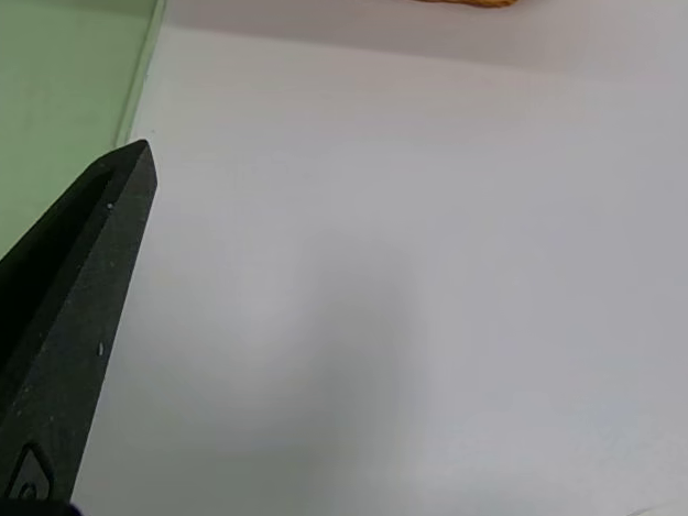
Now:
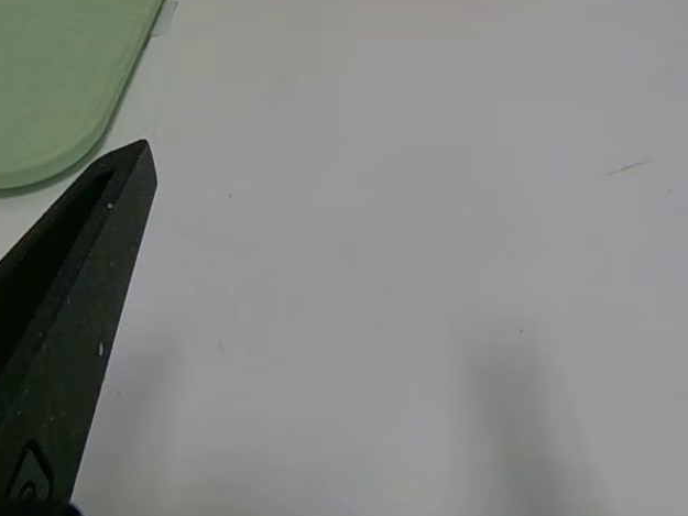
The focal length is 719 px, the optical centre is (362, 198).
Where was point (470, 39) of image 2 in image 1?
[474, 279]
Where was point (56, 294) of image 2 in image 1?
on the gripper
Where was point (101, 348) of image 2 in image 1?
on the gripper
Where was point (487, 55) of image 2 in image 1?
[490, 311]
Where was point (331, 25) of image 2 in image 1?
[319, 240]
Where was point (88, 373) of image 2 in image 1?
on the gripper
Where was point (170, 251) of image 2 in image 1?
out of view
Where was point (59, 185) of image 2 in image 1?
out of view
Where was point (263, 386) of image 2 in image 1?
out of view
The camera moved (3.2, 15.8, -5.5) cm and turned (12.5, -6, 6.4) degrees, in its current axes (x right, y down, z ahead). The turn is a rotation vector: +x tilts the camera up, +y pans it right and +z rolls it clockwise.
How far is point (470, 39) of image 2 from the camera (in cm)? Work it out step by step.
Match in image 1: (474, 279)
Lens distortion: small
Corrected for the turn = (474, 279) rotated by (-12.5, 6, -6.4) degrees = (579, 430)
Disparity in y = 430 - 39 = 391 px
Pixels from centre = 430 - 198 = 232 px
Depth = (focal length * move down - pixels from centre * move ahead) / disparity = (719 * 15.8 - 232 * (-5.5)) / 391 = (11360.2 - (-1276)) / 391 = 12636.2 / 391 = 32.3 cm
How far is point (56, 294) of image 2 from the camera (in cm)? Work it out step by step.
Match in image 1: it moves with the camera, so can't triangulate
Depth by eye: about 8.9 cm
